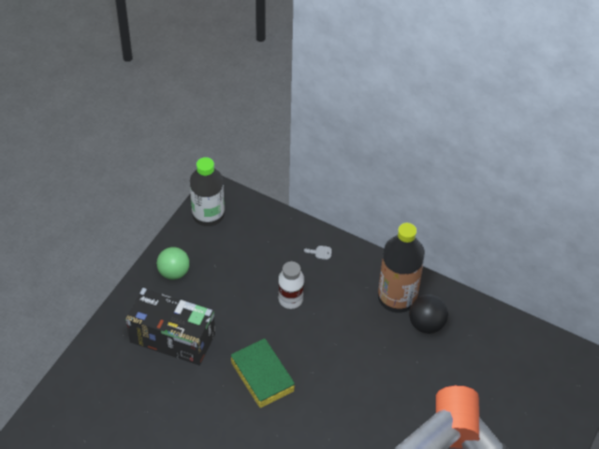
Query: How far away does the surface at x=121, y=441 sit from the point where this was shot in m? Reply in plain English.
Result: Maybe 1.94 m.
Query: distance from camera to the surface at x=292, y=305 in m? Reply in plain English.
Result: Close to 2.09 m.
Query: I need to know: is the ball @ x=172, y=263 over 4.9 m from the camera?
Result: No
